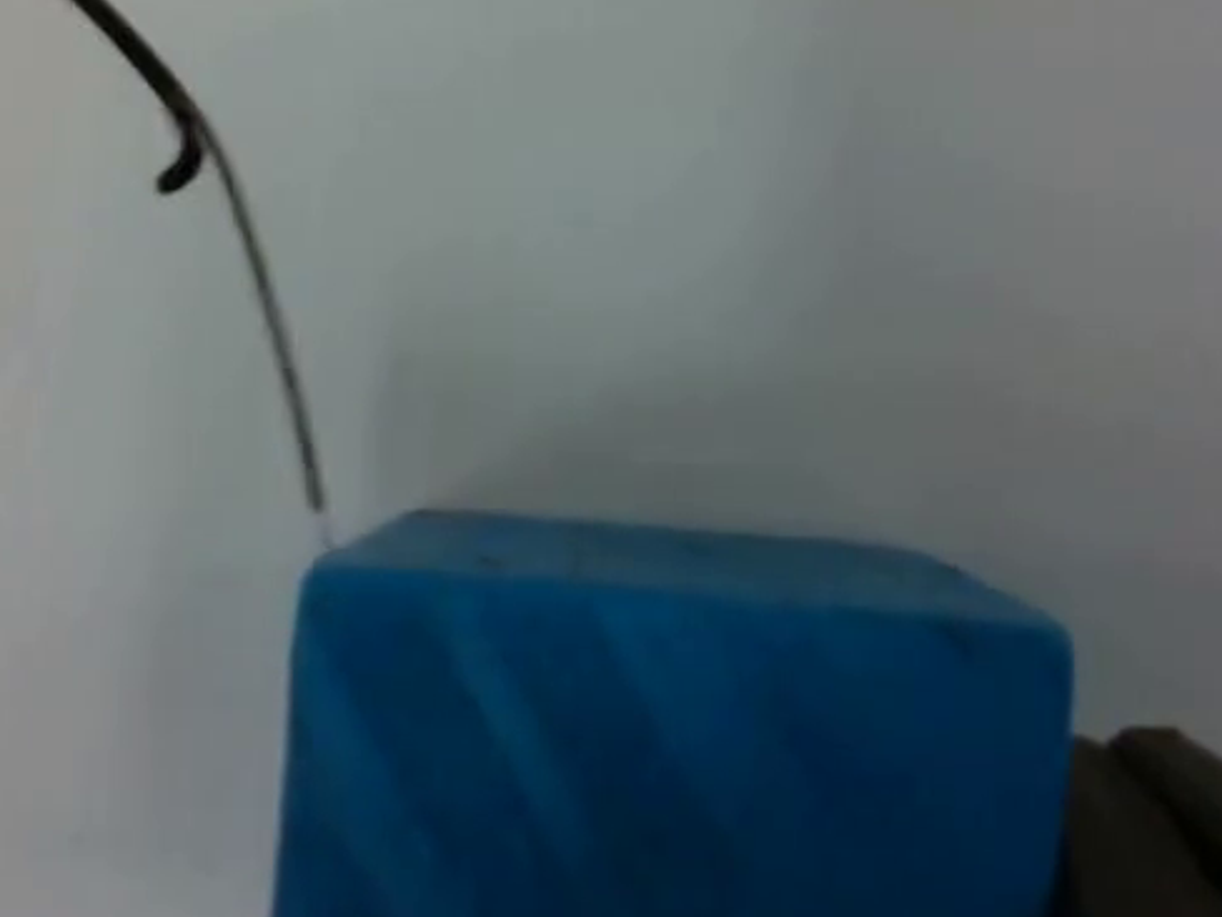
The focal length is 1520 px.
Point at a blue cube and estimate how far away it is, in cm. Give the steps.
Position in the image: (677, 752)
Endpoints: (286, 750), (1070, 750)
Apparent size = 1070 - 286 = 784 px
Physical size ≈ 5.0 cm
Distance = focal length * physical size / apparent size = 1520 * 5.0 / 784 = 9.7 cm
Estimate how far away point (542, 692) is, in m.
0.100
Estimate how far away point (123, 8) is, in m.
0.156
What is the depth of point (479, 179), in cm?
15.3
